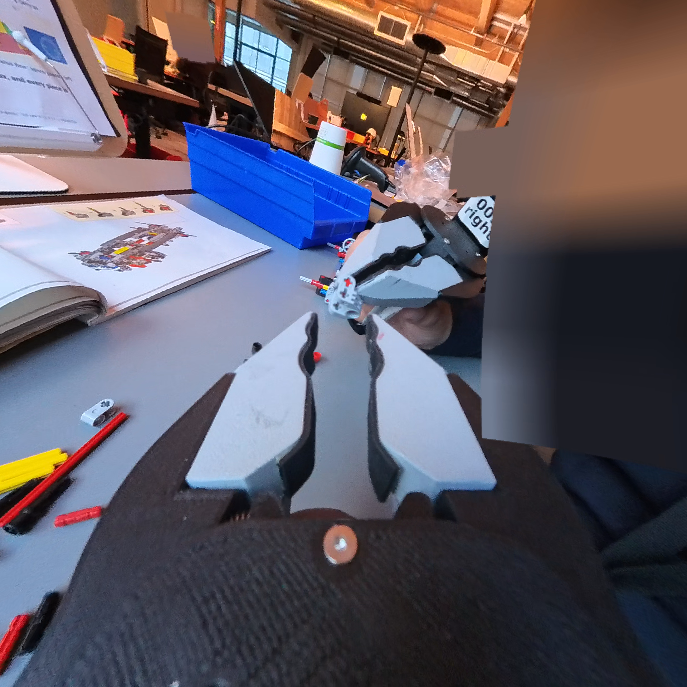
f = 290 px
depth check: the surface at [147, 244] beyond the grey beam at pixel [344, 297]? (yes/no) Yes.
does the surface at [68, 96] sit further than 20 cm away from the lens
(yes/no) Yes.
